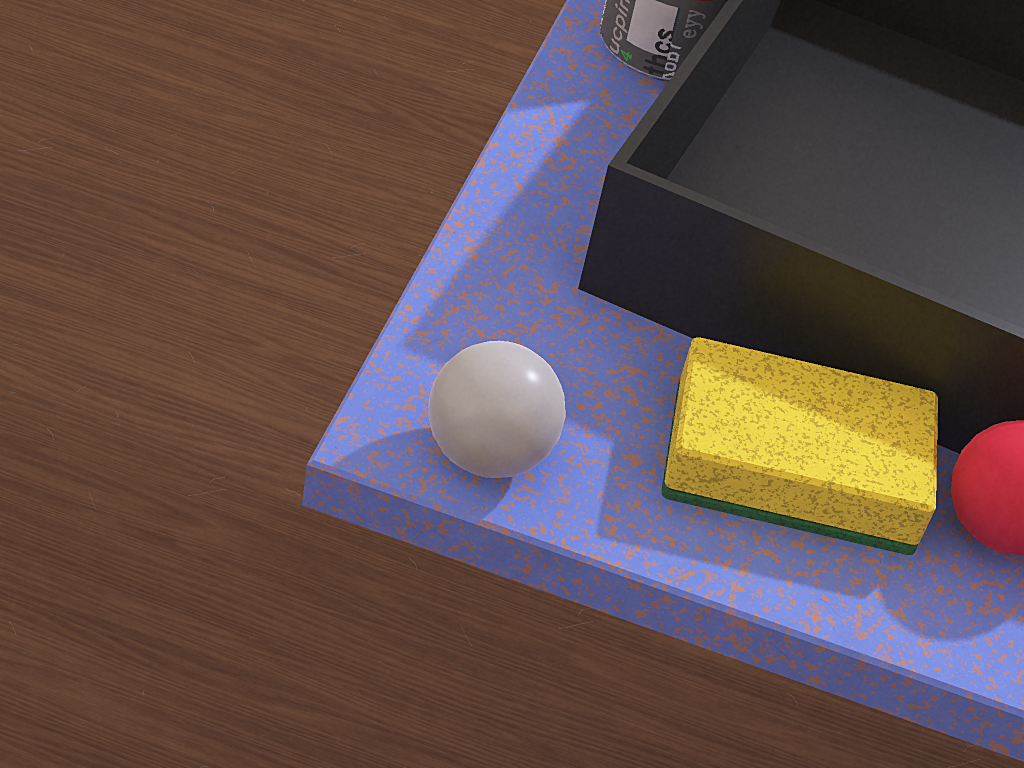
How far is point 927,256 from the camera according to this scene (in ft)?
3.146

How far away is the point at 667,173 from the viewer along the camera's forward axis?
966mm

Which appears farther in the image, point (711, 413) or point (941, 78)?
point (941, 78)

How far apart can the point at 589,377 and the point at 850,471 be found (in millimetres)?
128

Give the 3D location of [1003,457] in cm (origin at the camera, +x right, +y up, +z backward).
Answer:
(20.2, -3.0, -80.0)

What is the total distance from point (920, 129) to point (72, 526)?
0.985 metres

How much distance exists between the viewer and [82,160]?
2.100 metres

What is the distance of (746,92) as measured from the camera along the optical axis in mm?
1030

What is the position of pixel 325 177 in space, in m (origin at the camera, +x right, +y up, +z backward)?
(-0.205, 0.227, -2.142)

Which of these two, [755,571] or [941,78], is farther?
[941,78]

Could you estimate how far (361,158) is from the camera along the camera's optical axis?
2.174 m

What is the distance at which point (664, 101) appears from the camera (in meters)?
0.893

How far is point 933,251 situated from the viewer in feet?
3.157

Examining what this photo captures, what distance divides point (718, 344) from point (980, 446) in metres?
0.120

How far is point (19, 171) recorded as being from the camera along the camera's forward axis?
6.800 feet

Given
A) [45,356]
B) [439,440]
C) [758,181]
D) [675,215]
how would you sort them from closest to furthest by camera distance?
[439,440]
[675,215]
[758,181]
[45,356]

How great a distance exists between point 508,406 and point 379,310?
4.073 ft
